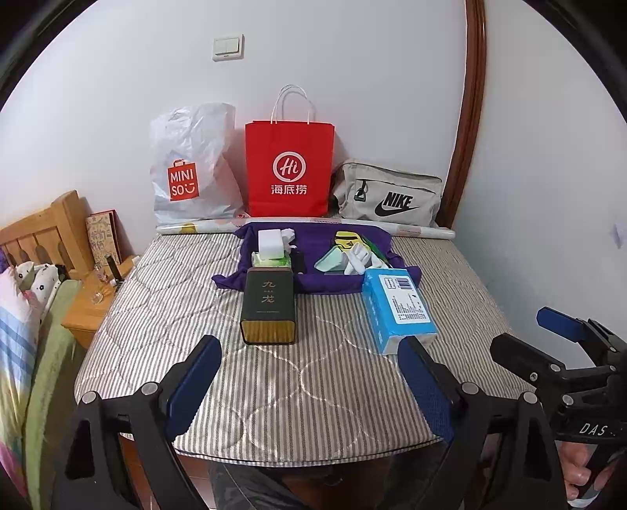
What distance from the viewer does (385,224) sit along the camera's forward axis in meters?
0.639

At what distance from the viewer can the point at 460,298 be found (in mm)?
483

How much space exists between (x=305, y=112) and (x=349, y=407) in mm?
720

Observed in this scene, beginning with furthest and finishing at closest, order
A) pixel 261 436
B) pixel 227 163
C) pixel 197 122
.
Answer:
pixel 227 163 → pixel 197 122 → pixel 261 436

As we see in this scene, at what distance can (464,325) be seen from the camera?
418mm

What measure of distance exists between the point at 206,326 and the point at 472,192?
900mm

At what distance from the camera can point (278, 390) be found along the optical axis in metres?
0.305

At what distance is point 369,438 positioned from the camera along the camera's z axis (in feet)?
0.842

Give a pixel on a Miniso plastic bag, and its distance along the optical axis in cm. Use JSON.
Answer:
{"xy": [192, 168], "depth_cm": 49.3}

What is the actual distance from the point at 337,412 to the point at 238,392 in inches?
5.45

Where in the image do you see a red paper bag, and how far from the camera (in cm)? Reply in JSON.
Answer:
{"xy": [288, 168], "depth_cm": 58.6}

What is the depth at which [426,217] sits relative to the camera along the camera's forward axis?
663mm

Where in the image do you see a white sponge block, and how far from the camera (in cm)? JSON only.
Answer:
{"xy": [270, 242], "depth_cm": 47.6}

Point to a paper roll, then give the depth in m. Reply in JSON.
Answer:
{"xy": [423, 231], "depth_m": 0.656}

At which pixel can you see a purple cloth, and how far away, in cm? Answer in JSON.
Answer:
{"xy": [314, 280], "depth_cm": 44.0}

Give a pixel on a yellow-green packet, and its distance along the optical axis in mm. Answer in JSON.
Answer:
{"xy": [347, 239], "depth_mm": 573}

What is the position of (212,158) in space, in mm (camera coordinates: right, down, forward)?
(-234, -274, 498)

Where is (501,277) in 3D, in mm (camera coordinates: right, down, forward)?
(600, 16, 580)

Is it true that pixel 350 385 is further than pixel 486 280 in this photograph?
No

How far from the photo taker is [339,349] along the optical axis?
36.6 cm

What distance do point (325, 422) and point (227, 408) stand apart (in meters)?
0.132

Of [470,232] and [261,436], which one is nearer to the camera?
[261,436]

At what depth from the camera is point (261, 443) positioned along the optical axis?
0.244 m
